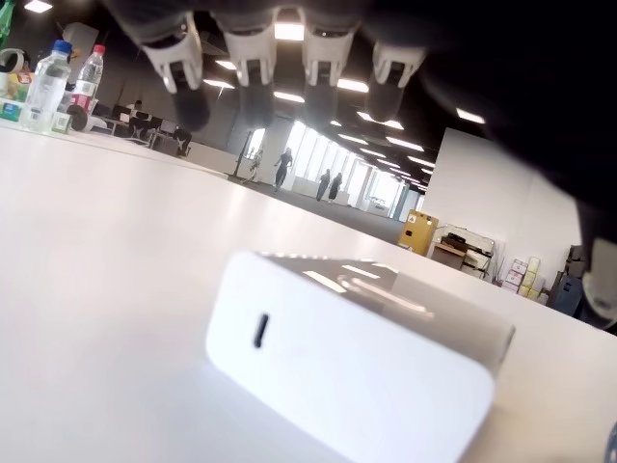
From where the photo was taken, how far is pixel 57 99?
1.692ft

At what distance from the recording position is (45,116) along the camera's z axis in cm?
49.9

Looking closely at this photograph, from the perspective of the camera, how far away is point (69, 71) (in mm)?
523

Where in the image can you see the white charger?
(347, 352)
